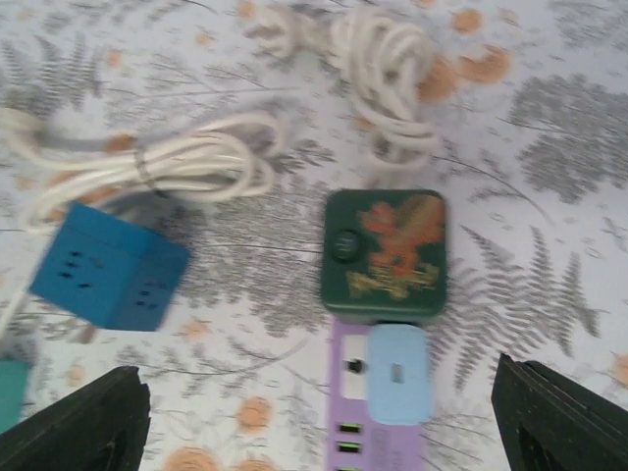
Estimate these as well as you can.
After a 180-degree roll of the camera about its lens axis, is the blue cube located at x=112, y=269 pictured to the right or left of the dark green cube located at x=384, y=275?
right
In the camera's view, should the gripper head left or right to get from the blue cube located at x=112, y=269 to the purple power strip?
right
